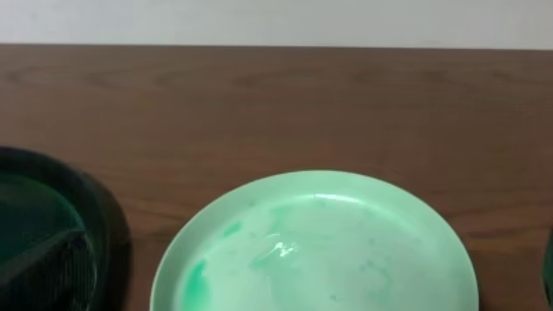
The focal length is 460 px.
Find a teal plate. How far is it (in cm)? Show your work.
Pixel: (318, 265)
Endpoints: (161, 262), (471, 262)
Apparent size = 471 - 161 = 310 px
Actual size: about 18.9 cm
Distance from the camera = focal length * actual size / apparent size = 460 * 18.9 / 310 = 28.0 cm
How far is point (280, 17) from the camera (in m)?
0.611
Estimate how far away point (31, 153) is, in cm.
39.8
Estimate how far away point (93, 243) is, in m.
0.313
